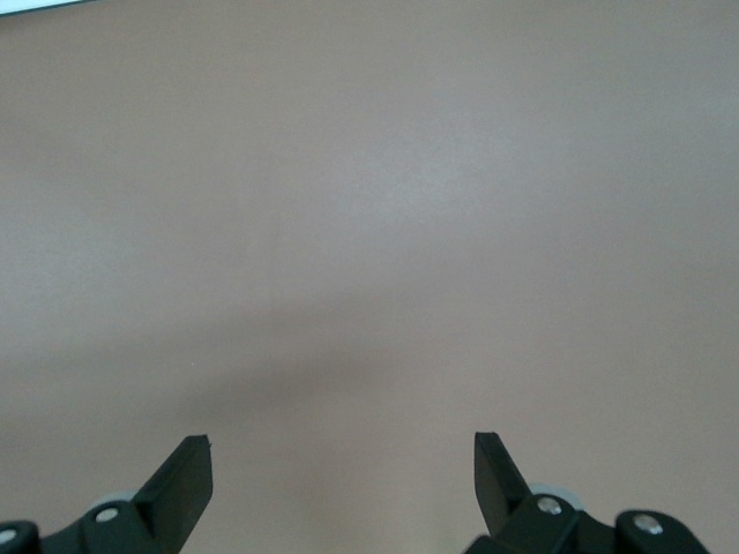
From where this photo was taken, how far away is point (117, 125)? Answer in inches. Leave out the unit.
23.9
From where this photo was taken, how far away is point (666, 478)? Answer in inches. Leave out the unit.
25.8
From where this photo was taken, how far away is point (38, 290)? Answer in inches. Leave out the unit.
24.8
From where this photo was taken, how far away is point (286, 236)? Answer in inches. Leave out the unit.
24.5
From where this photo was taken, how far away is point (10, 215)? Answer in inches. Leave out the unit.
24.4
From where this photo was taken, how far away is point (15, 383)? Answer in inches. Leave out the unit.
25.3
